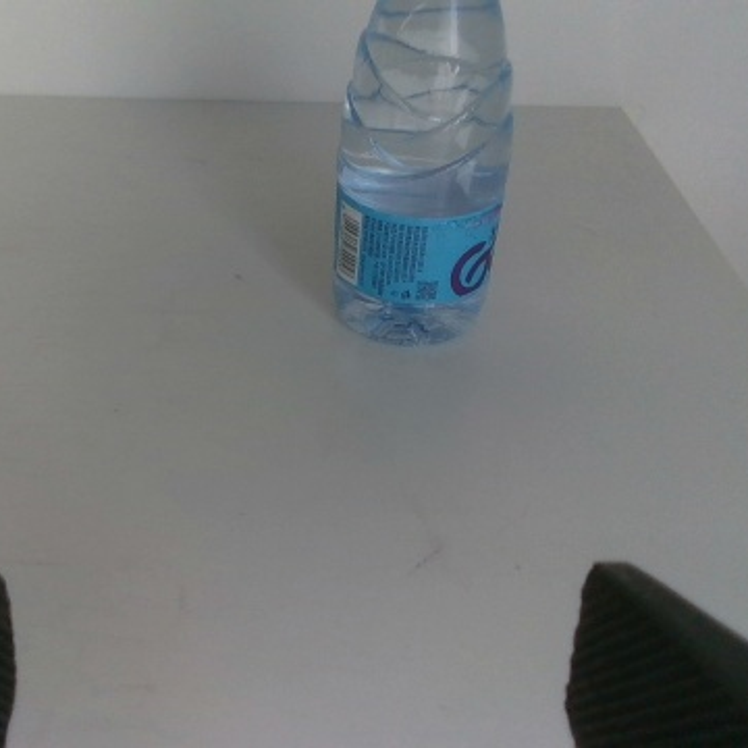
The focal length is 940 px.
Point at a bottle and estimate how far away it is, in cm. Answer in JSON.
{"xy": [429, 125], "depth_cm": 33.3}
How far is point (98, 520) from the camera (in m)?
0.318
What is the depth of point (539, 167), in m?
0.537
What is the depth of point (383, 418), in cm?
36.1
